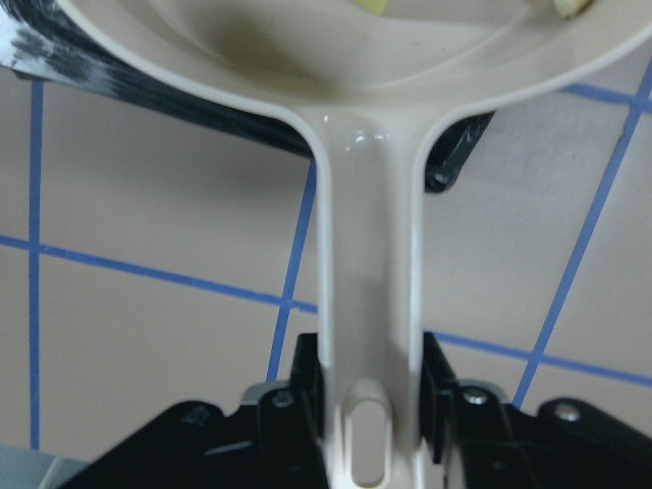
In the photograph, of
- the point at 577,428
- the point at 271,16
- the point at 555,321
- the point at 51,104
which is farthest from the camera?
the point at 555,321

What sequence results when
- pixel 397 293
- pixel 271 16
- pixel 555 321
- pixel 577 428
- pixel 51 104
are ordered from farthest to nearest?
1. pixel 555 321
2. pixel 51 104
3. pixel 271 16
4. pixel 397 293
5. pixel 577 428

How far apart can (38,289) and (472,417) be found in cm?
46.4

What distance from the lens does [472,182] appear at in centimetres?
39.6

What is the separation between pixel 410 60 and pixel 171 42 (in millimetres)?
90

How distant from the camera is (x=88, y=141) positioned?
40.2cm

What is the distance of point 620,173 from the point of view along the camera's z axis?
0.388m

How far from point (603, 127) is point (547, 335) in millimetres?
187

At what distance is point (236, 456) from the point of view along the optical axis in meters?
0.099

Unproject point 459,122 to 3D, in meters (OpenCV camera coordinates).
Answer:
(0.073, -0.070, 0.276)

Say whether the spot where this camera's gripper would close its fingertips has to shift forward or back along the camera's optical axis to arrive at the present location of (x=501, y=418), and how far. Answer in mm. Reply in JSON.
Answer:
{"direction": "back", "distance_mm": 57}

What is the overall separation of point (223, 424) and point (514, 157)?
0.348 metres

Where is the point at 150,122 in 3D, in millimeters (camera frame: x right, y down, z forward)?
(-153, -100, 395)

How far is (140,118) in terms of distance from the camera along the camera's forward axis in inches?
15.49

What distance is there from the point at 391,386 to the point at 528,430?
4.8 centimetres

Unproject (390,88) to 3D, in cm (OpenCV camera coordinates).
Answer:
(2.2, -6.2, 18.9)

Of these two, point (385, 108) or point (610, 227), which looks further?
point (610, 227)

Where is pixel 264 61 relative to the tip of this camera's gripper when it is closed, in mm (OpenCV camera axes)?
(-39, -111, 29)

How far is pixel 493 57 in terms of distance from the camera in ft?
0.607

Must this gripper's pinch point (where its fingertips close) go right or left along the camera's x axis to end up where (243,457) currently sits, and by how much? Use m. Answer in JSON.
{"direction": "left", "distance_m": 0.030}

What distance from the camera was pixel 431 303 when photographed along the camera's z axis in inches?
16.97

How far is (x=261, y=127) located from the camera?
269 millimetres

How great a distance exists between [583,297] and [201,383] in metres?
0.367

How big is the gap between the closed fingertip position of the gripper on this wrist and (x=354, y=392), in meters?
0.018

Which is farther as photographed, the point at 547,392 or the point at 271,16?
the point at 547,392

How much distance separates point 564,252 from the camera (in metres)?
0.411

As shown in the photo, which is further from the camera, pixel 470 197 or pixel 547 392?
pixel 547 392
